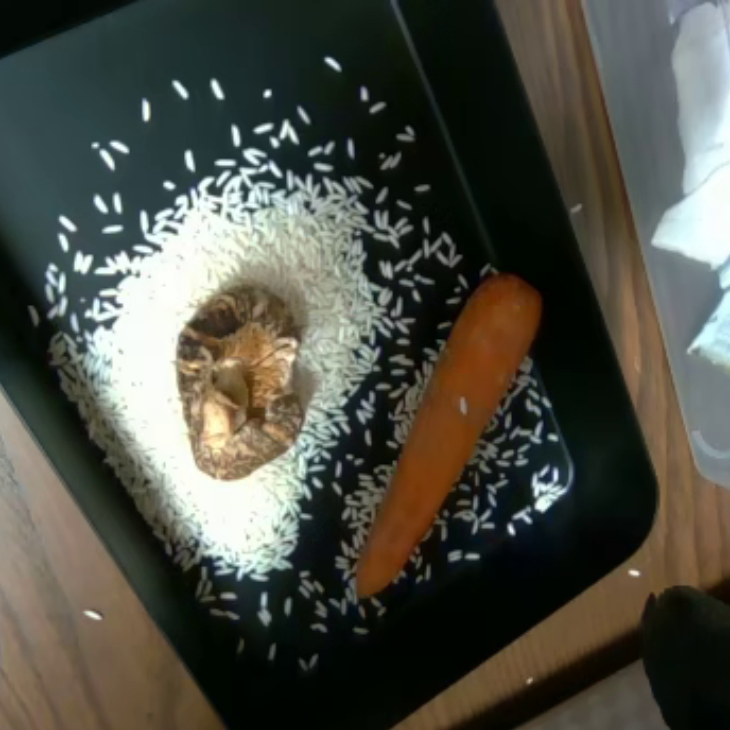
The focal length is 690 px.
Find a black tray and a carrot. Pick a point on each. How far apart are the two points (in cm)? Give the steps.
Black tray: pixel (427, 49), depth ≈ 24.6 cm
Carrot: pixel (482, 353), depth ≈ 25.2 cm
Offset in the image plane ≈ 11.1 cm
Depth offset = 25.2 − 24.6 = 0.6 cm
Distance = √(offset in the image plane² + depth offset²) = √(11.1² + 0.6²) = 11.1 cm
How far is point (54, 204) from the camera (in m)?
0.221
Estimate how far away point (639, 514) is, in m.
0.278
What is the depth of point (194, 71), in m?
0.227
